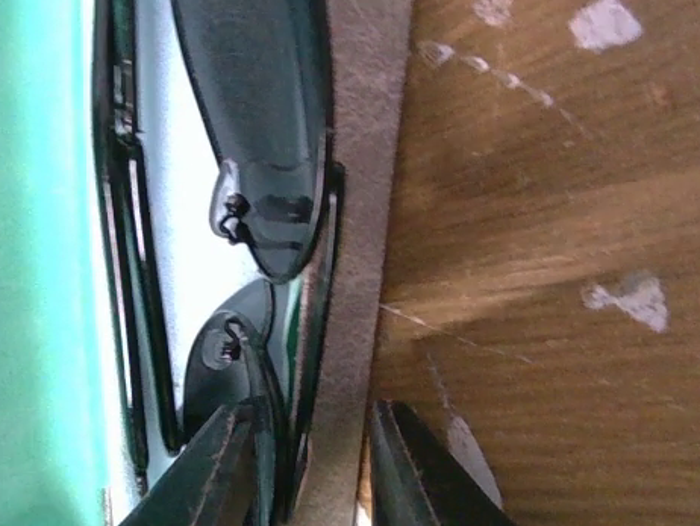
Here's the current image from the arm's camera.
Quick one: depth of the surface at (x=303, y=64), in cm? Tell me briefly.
The z-distance from the camera to the surface at (x=303, y=64) is 7.9 cm.
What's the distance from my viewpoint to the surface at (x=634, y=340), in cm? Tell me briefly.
The estimated depth of the surface at (x=634, y=340) from the camera is 7.1 cm.
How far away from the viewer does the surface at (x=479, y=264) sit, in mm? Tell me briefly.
From the viewpoint of this photo, the surface at (x=479, y=264) is 83 mm away.
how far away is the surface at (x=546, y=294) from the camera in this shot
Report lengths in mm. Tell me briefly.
The range from the camera to the surface at (x=546, y=294) is 77 mm.
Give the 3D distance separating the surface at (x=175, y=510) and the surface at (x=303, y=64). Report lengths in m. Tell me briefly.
From the surface at (x=175, y=510) to the surface at (x=303, y=64) it is 0.057 m.
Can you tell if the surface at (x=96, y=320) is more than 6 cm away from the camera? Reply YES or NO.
YES
